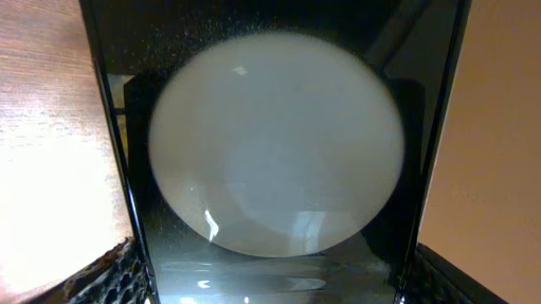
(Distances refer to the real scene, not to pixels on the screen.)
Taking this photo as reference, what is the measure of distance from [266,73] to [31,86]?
9.14 inches

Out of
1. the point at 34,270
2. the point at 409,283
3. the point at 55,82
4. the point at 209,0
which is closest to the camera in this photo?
the point at 209,0

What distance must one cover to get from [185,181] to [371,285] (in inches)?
2.29

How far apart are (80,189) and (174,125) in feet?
0.95

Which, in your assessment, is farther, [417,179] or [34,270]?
[34,270]

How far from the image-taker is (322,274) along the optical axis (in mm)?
94

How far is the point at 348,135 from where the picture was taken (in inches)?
3.04

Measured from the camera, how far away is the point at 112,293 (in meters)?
0.07

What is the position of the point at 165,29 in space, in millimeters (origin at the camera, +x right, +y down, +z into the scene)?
(-21, -25, 69)

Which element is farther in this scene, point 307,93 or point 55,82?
point 55,82

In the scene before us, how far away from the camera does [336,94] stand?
7.4 cm

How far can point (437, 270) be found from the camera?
0.260 ft

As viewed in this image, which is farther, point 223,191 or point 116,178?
point 116,178

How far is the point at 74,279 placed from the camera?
0.07m

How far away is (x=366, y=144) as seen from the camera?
7.8 cm

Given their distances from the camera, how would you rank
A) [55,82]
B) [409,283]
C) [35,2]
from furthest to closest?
[55,82], [35,2], [409,283]

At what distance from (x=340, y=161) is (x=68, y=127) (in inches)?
10.41

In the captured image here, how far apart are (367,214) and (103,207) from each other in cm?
33.7

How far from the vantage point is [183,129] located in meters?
0.08

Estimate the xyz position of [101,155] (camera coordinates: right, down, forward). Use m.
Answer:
(-0.154, 0.003, 0.317)

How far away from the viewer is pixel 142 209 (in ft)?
0.28

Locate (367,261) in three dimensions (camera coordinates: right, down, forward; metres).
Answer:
(0.026, 0.029, 0.091)

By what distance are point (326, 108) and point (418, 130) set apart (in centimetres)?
2.2
